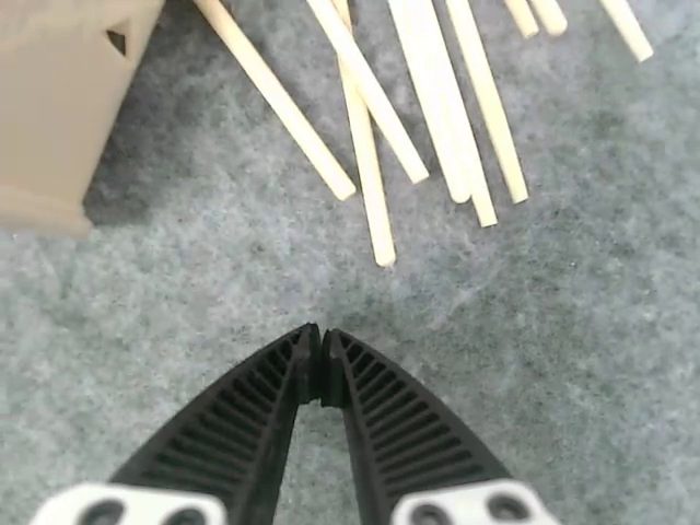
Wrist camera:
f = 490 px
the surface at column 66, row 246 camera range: 13 cm
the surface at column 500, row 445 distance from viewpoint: 14 cm
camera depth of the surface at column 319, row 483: 13 cm
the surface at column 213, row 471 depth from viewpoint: 8 cm
